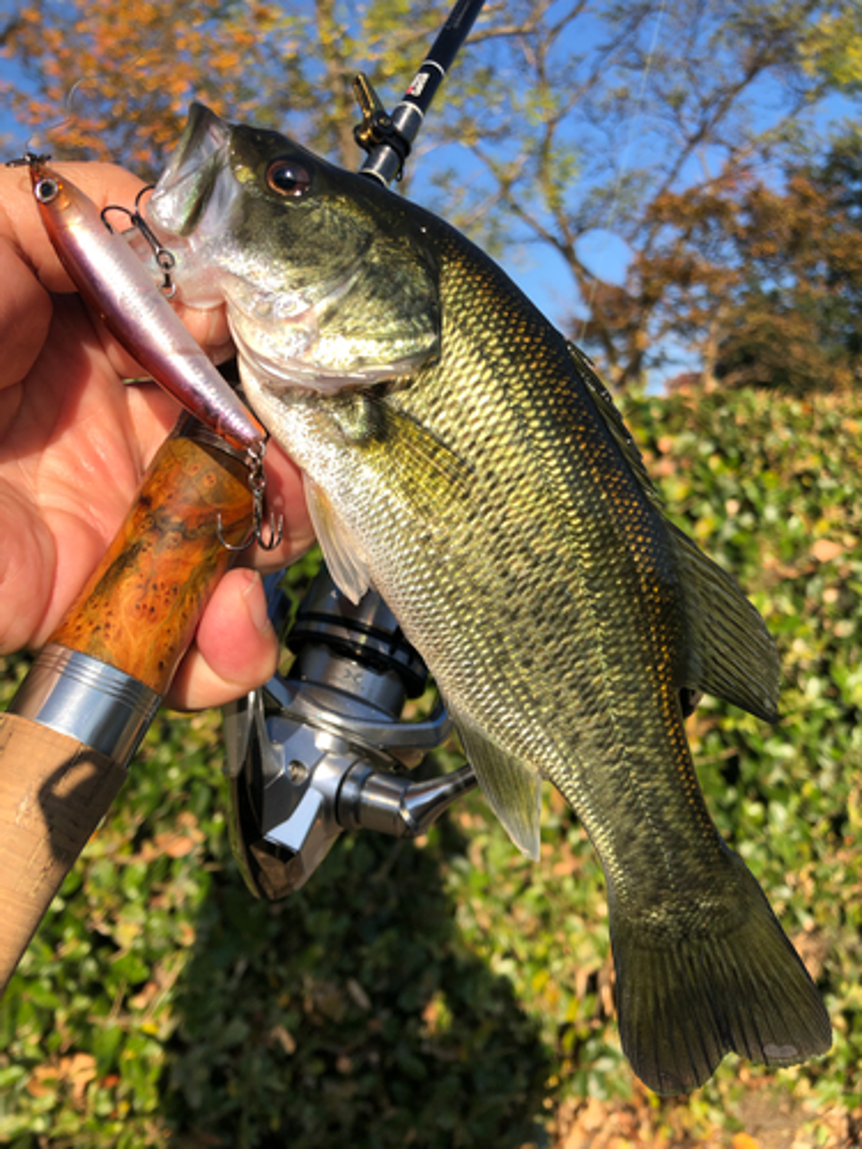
(1) How far from the camera would you say the fish dorsal fin at 725,635 is? (in metres) Number only.
Solution: 0.226
(2) Which sits in front relative to the camera, the pencil bait lure at 143,318 or the fish tail fin at 713,998?
Solution: pencil bait lure
(3) Would the fish tail fin at 713,998 go between two walls 0.03 m apart? Yes or no?
Solution: no
